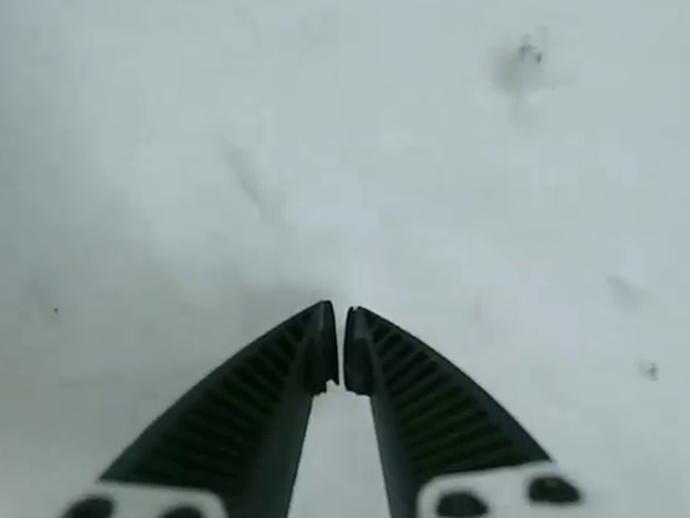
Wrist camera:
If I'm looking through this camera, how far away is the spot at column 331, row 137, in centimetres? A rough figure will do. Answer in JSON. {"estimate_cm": 13}
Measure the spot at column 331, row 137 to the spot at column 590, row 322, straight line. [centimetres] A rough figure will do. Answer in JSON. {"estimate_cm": 8}
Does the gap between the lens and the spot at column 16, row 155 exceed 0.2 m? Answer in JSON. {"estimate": false}
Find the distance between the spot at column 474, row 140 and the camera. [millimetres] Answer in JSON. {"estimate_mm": 130}
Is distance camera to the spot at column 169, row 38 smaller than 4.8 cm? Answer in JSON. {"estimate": false}
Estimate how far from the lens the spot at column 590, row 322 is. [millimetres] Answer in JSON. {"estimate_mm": 145}
